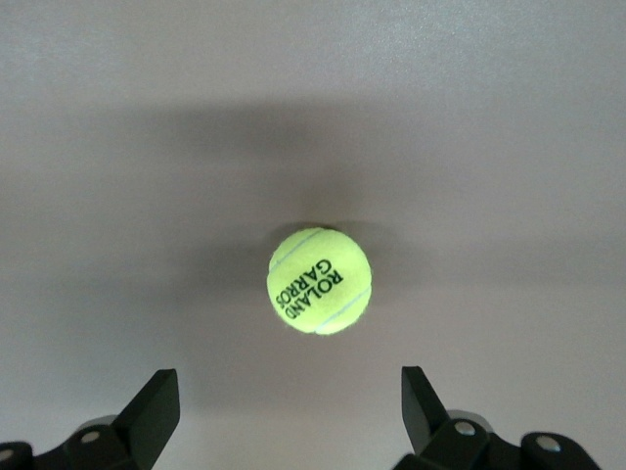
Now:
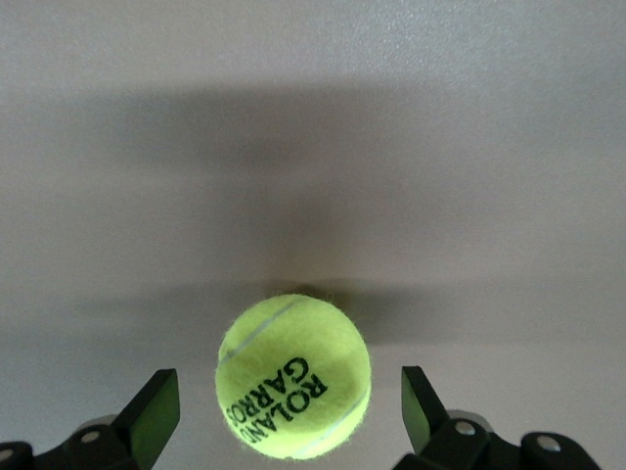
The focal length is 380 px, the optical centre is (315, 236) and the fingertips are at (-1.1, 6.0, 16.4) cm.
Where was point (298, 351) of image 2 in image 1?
[324, 256]
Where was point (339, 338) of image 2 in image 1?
[351, 252]
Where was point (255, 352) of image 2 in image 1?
[296, 258]
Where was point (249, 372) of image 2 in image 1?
[293, 269]
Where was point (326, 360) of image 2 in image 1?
[342, 264]
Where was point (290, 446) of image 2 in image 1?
[318, 317]
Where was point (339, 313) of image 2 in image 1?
[351, 239]
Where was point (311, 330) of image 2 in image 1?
[332, 245]
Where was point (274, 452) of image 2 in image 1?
[306, 328]
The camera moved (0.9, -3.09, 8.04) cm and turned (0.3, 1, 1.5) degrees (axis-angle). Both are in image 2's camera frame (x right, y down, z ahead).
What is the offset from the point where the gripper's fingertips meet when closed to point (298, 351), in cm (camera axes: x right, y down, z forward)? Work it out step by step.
Same point in image 1: (324, 256)
Lens distortion: small
Without the rotation = (324, 256) rotated by (-0.3, -1, -1.5) degrees = (318, 258)
Disparity in y = 258 - 351 = -93 px
Pixels from centre = 258 - 236 = 22 px
Depth = (focal length * move down - pixels from centre * move ahead) / disparity = (380 * (-3.09) - 22 * 8.04) / (-93) = (-1174.2 - 176.88) / (-93) = -1351.08 / (-93) = 14.5 cm
Right of the camera = (x - centre x) * depth / focal length = (298 - 315) * 14.5 / 380 = -0.6 cm
Down from the camera = (y - centre y) * depth / focal length = (351 - 236) * 14.5 / 380 = 4.4 cm
From the fingertips = (right, down, depth) - fingertips = (-0.6, 4.4, 14.5) - (-1.1, 6.0, 16.4) = (0.5, -1.6, -1.9) cm
Between the fingers? maybe
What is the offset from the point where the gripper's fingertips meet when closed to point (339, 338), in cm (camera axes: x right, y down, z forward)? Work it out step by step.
Same point in image 1: (351, 252)
Lens distortion: small
Without the rotation = (351, 252) rotated by (-0.3, -1, -1.5) degrees = (345, 253)
Disparity in y = 253 - 338 = -85 px
Pixels from centre = 253 - 236 = 17 px
Depth = (focal length * move down - pixels from centre * move ahead) / disparity = (380 * (-3.09) - 17 * 8.04) / (-85) = (-1174.2 - 136.68) / (-85) = -1310.88 / (-85) = 15.4 cm
Right of the camera = (x - centre x) * depth / focal length = (339 - 315) * 15.4 / 380 = 1.0 cm
Down from the camera = (y - centre y) * depth / focal length = (338 - 236) * 15.4 / 380 = 4.1 cm
From the fingertips = (right, down, depth) - fingertips = (1.0, 4.1, 15.4) - (-1.1, 6.0, 16.4) = (2.1, -1.9, -1.0) cm
Between the fingers? no
